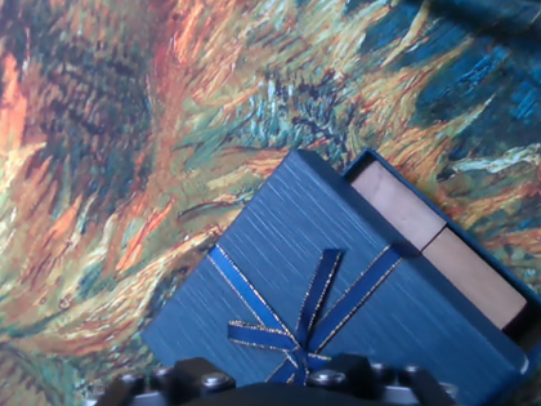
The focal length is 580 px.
how far is pixel (52,206) from pixel (514,179) in real life
A: 0.67 m
B: 0.32 m
C: 0.16 m
D: 0.08 m
B

Give me the range from the camera to pixel (302,360).
A: 0.06 m
B: 0.03 m
C: 0.30 m
D: 0.14 m
C

What's the depth to pixel (514,179)?
A: 1.14 m
B: 0.66 m
C: 0.38 m
C

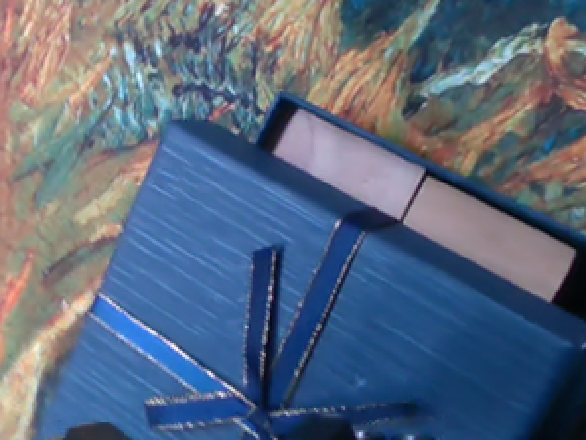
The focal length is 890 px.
how far is pixel (52,304) from pixel (188,381) in real life
A: 0.06 m
B: 0.12 m
C: 0.47 m
D: 0.24 m
B

Give me the range from the camera to pixel (2,316).
A: 0.41 m
B: 0.27 m
C: 0.17 m
A

What's the depth to pixel (429,322)?
A: 0.53 m
B: 1.01 m
C: 0.28 m
D: 1.92 m
C

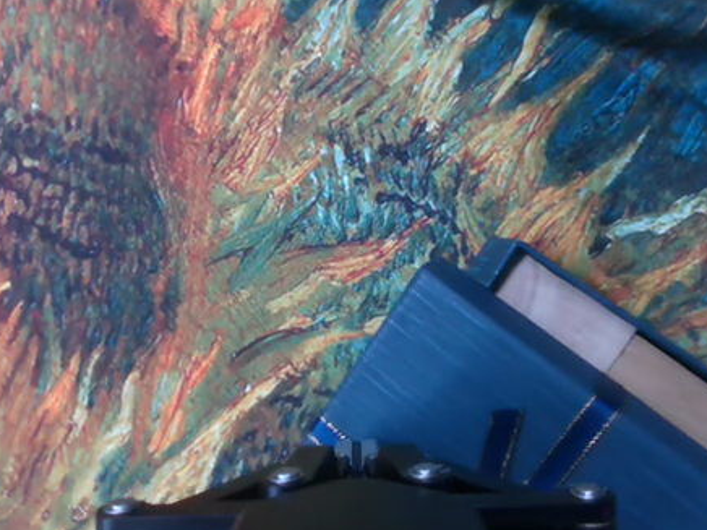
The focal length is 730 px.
how far is pixel (514,247) from pixel (47,402) in real life
A: 0.24 m
B: 0.12 m
C: 0.46 m
D: 0.06 m
A

Give me the range from the camera to pixel (68,179).
A: 0.17 m
B: 1.59 m
C: 0.36 m
D: 0.75 m
C

What's the depth to pixel (396,25)?
A: 0.11 m
B: 0.06 m
C: 0.35 m
D: 0.20 m
C

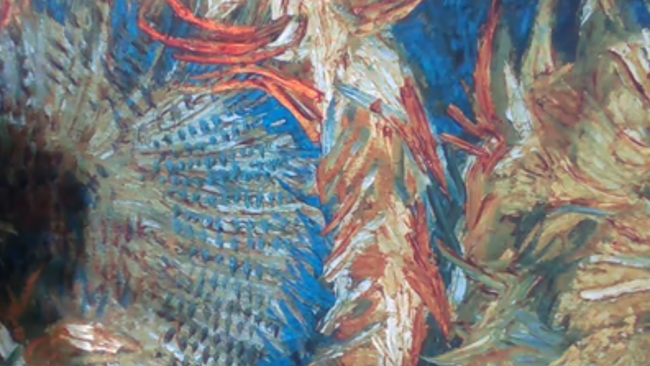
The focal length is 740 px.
how far is pixel (7,343) from pixel (609,173) in real life
A: 0.21 m
B: 0.36 m
B

Give me the range from the camera to pixel (609,173).
A: 0.45 m
B: 0.24 m
C: 0.82 m
A

What's the depth to pixel (242,13)?
A: 0.42 m
B: 0.20 m
A

